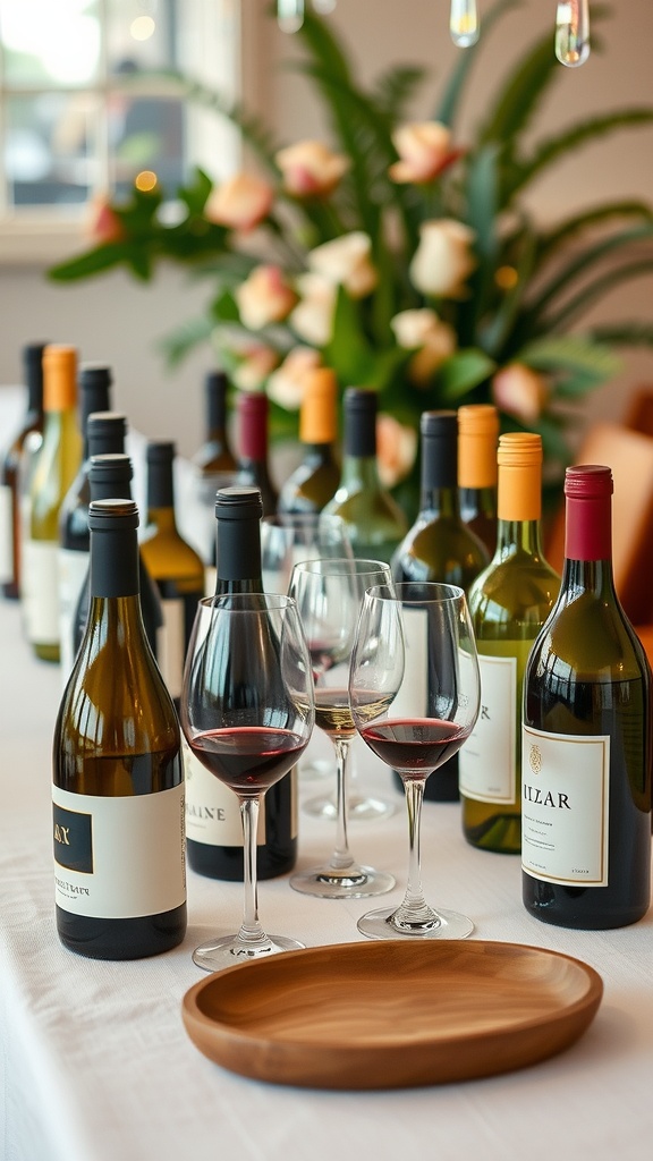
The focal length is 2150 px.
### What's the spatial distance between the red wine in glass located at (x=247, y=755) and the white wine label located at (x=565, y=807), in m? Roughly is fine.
0.22 m.

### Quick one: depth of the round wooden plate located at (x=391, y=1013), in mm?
1264 mm.

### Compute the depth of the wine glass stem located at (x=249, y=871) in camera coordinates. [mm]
1357 mm.

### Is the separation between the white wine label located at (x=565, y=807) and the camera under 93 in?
Yes.

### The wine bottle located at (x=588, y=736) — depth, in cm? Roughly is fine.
138 cm.

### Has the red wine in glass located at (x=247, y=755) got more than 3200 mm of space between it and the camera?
No.

